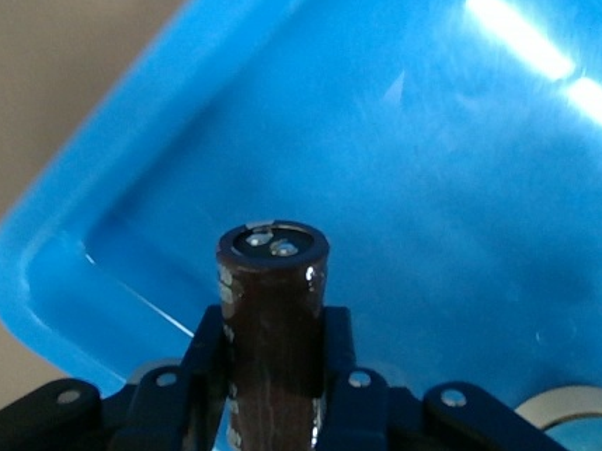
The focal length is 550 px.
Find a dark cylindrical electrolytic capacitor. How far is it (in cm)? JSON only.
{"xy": [272, 264], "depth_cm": 13.0}
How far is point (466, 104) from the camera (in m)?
0.19
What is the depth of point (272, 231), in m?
0.15
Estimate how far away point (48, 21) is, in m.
0.18
